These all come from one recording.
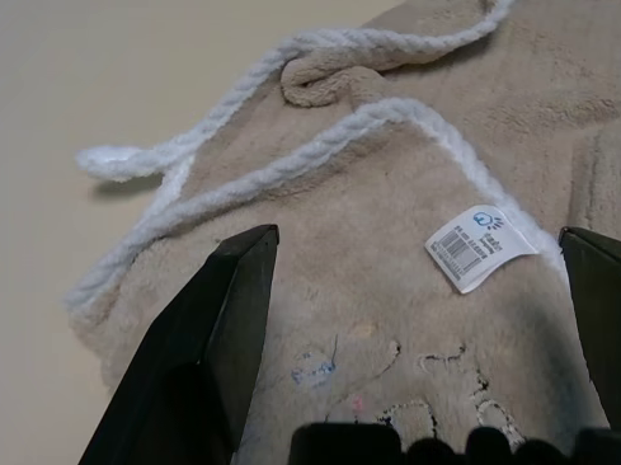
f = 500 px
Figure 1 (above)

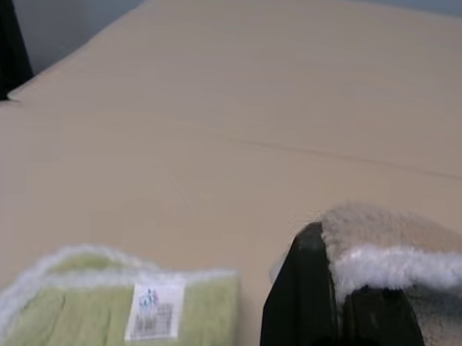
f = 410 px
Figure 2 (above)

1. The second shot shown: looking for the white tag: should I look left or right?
left
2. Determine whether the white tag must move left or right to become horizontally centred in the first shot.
left
